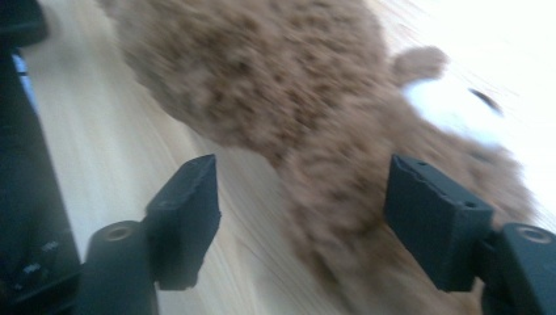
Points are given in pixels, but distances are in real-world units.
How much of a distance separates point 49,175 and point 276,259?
0.661 feet

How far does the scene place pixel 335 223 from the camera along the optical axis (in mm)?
133

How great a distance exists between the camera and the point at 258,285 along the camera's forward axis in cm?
19.2

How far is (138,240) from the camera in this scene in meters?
0.065

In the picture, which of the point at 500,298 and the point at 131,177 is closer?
the point at 500,298

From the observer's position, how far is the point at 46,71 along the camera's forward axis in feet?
0.973

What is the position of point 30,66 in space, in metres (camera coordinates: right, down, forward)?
(-0.262, -0.096, 0.300)

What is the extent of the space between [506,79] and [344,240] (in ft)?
0.945

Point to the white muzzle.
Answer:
(453, 109)

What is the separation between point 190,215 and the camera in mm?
77

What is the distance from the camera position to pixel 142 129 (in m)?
0.258

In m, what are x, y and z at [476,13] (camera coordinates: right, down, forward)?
(0.247, -0.178, 0.351)

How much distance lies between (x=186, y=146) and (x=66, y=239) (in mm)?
111

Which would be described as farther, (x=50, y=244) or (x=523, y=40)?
(x=523, y=40)

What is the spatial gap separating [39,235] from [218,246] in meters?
0.133

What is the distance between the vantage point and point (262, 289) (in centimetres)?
19.1

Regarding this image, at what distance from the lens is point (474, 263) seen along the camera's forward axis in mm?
72

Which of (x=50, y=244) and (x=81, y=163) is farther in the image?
(x=81, y=163)
